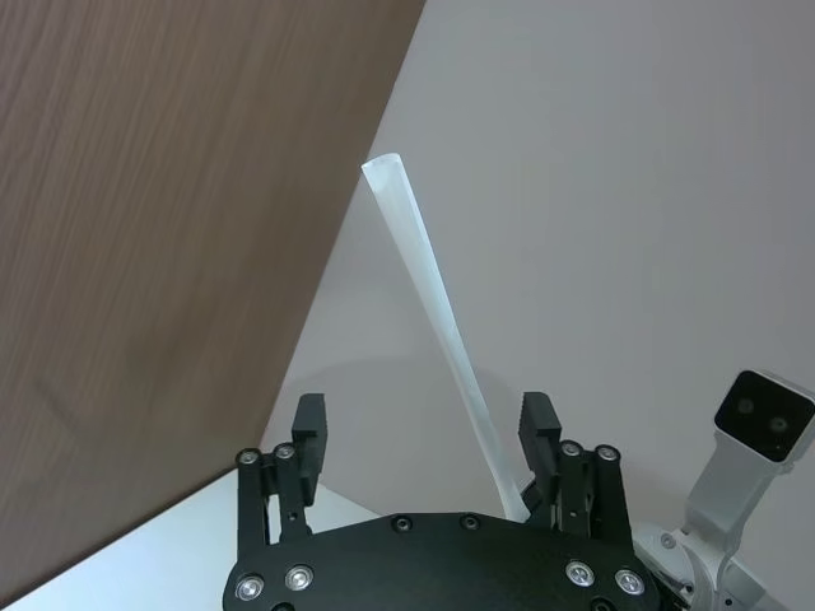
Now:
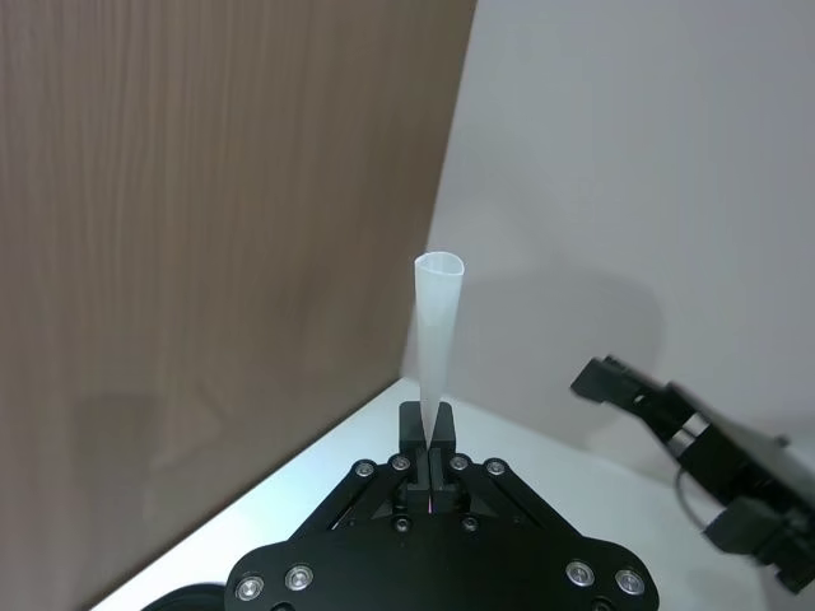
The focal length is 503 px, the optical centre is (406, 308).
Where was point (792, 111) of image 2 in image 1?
[628, 251]
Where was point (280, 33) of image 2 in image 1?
[203, 81]
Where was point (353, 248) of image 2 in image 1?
[232, 308]
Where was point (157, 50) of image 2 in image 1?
[68, 58]
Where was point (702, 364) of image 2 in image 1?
hidden
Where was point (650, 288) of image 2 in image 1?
[510, 386]
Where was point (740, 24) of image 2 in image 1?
[593, 176]
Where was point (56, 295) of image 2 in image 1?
out of view
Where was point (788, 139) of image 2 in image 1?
[624, 272]
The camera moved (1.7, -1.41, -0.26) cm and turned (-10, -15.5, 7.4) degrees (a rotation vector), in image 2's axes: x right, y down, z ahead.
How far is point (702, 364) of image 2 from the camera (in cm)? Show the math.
Same point in image 1: hidden, so can't triangulate
Depth by eye ~ 61.2 cm
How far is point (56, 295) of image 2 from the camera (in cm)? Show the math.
Same point in image 1: out of view, so can't triangulate
Depth by eye ~ 28.0 cm
